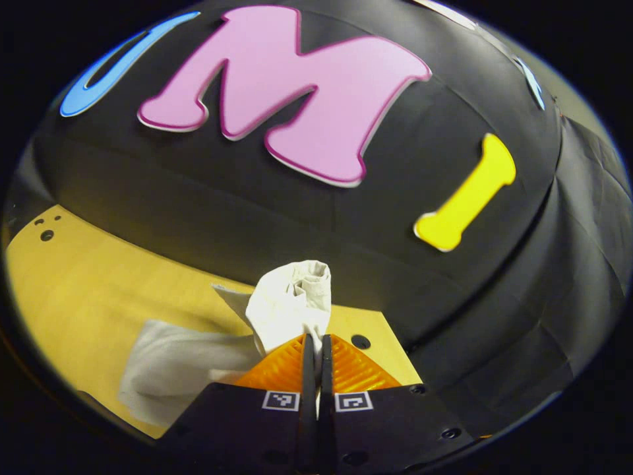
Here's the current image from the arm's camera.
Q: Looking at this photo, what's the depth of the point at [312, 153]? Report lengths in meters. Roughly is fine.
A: 0.27
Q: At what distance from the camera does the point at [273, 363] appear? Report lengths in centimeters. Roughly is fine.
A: 9
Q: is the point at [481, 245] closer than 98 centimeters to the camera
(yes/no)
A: Yes.
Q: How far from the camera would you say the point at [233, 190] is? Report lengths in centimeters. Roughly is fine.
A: 29
